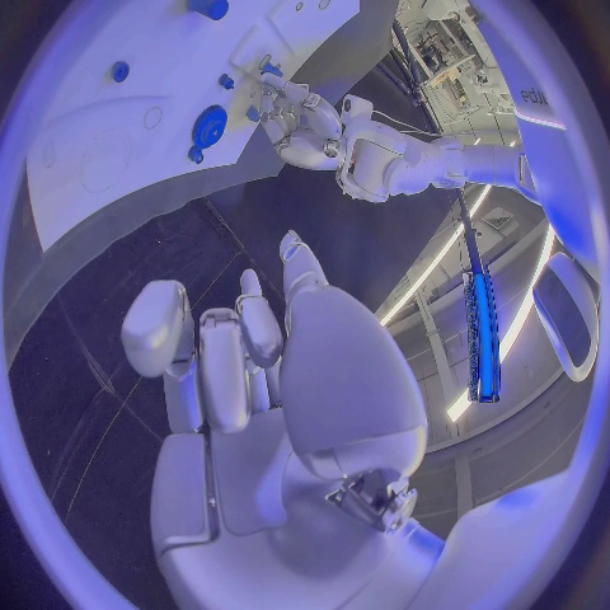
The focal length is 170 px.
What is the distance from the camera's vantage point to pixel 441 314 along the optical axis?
236.1cm

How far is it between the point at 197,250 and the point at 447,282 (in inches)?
144.18

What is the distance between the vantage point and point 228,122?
0.221 m

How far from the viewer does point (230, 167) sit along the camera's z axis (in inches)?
14.15

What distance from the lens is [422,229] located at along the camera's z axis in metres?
1.171

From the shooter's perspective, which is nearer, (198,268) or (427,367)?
(198,268)

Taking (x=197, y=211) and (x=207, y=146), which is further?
(x=197, y=211)

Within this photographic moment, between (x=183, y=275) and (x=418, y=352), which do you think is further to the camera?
(x=418, y=352)

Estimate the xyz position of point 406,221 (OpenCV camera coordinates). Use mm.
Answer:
(842, -525, 1134)

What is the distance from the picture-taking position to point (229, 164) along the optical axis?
0.343 m

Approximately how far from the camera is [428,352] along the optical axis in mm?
2296

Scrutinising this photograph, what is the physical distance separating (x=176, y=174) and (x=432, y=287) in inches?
140.56

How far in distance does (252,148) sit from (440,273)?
11.457 ft

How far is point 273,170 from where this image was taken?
0.664 meters

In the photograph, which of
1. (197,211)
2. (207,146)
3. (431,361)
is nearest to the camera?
(207,146)

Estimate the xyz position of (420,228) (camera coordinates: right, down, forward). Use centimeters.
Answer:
(100.8, -51.4, 116.5)

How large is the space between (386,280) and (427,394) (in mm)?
1906

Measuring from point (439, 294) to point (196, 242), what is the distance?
3.570 meters

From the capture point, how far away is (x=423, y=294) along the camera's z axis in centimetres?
265.3

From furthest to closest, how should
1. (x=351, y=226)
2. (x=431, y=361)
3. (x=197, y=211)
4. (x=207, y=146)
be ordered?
(x=431, y=361), (x=351, y=226), (x=197, y=211), (x=207, y=146)

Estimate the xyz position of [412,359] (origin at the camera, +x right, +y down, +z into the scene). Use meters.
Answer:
(1.930, 0.737, 2.492)

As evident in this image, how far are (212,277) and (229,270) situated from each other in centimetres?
9.7

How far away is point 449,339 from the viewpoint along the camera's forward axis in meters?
2.050
